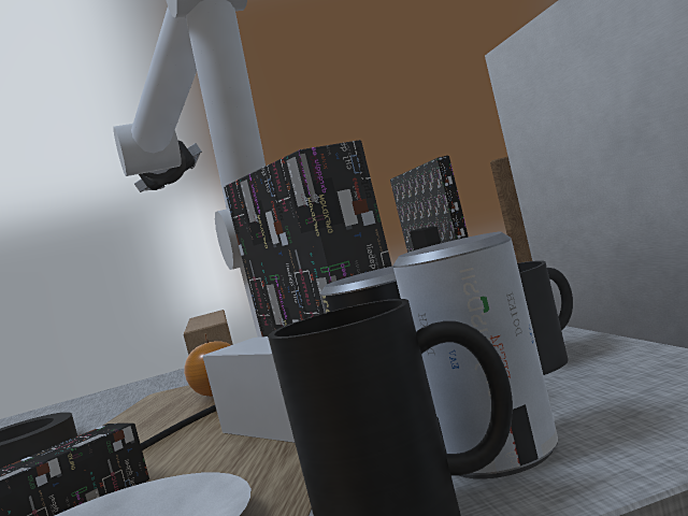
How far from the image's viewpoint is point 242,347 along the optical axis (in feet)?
1.849

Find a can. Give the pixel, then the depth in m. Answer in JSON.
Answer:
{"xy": [454, 373], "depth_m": 0.350}

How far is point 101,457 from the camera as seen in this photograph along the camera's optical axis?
479 millimetres

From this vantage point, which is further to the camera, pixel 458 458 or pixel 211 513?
pixel 211 513

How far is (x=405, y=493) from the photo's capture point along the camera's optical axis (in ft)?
0.946

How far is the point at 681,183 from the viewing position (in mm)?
741

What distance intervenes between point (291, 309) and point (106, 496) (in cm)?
23.9

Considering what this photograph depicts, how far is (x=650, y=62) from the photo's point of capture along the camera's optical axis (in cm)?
74.1

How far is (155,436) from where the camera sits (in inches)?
23.93

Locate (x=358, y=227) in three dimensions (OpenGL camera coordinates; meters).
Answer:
(0.012, 0.026, -0.574)

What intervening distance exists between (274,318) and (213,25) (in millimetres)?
326

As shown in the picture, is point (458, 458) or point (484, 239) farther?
point (484, 239)

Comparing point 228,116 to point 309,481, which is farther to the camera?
point 228,116

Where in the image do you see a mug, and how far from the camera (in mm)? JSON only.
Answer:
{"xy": [380, 410], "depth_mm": 286}

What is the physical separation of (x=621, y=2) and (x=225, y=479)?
0.669 meters

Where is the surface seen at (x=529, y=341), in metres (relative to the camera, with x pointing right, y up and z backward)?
(0.098, -0.044, -0.358)

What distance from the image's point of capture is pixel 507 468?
1.141ft

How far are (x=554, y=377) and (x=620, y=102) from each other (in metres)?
0.448

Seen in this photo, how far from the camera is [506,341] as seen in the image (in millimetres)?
347
